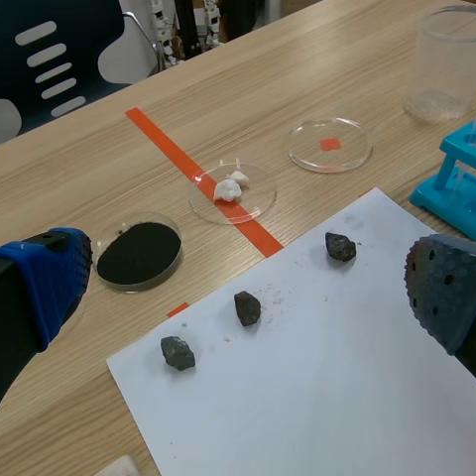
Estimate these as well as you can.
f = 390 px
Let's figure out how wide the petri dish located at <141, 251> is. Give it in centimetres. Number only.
8.8
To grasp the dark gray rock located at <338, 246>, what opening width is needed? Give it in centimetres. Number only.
2.5
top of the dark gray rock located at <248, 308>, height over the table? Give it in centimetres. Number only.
2.1
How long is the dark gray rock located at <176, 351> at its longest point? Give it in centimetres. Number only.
2.7
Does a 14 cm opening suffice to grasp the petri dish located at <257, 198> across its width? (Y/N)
Y
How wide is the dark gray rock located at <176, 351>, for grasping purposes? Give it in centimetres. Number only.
1.9
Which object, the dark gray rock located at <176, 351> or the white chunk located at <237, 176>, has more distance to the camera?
white chunk
